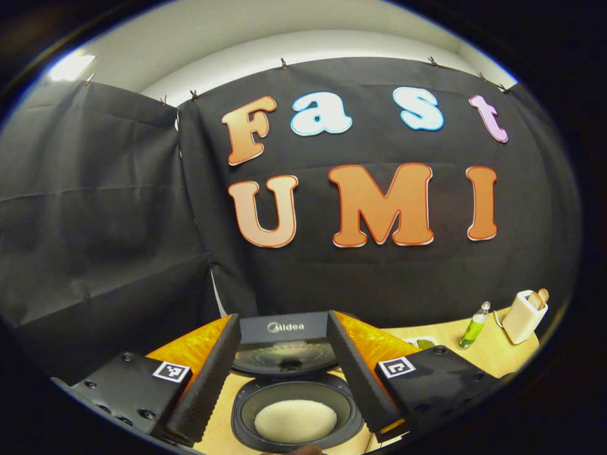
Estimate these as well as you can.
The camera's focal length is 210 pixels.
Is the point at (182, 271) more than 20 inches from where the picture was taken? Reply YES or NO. YES
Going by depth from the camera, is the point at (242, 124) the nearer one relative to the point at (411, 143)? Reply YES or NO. NO
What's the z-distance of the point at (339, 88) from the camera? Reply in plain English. The point at (339, 88) appears at a camera distance of 27.0 inches.
